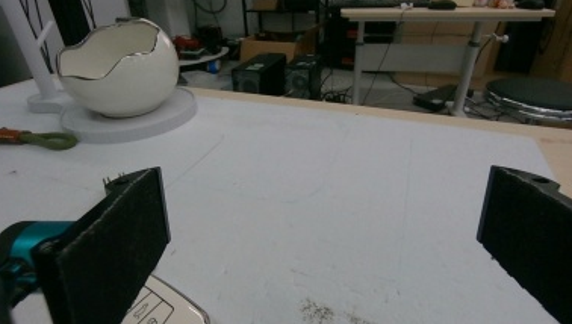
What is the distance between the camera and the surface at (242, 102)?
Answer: The surface at (242, 102) appears at a camera distance of 47.2cm.
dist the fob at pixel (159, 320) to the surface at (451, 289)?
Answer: The distance separating the fob at pixel (159, 320) and the surface at (451, 289) is roughly 16.5cm.
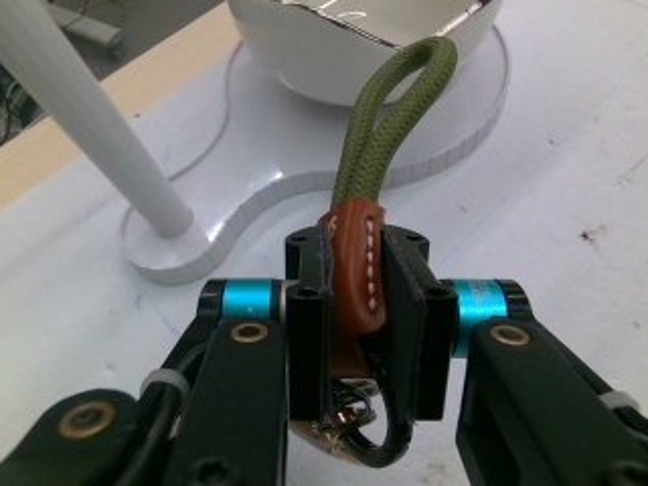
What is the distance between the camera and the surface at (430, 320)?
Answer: The surface at (430, 320) appears at a camera distance of 7.6cm.
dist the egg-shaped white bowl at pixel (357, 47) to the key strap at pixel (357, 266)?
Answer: The distance separating the egg-shaped white bowl at pixel (357, 47) and the key strap at pixel (357, 266) is roughly 12.1cm.
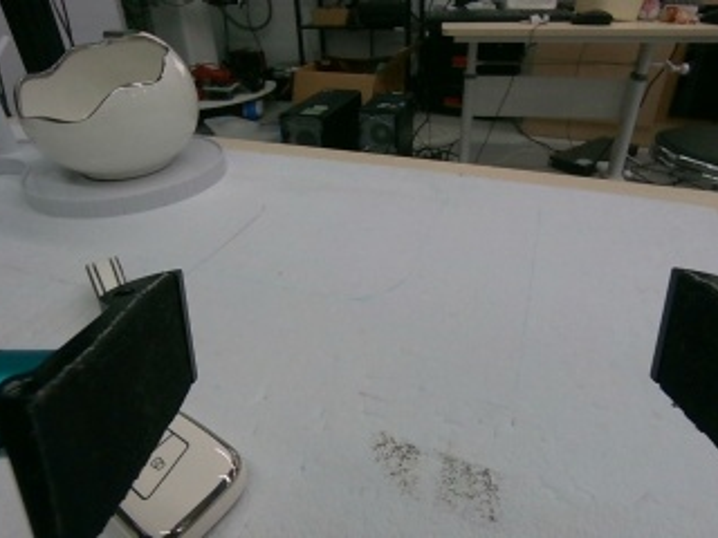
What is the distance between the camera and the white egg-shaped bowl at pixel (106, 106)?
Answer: The white egg-shaped bowl at pixel (106, 106) appears at a camera distance of 35.1cm.
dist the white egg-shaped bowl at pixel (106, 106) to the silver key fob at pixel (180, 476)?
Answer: The distance separating the white egg-shaped bowl at pixel (106, 106) and the silver key fob at pixel (180, 476) is roughly 28.9cm.
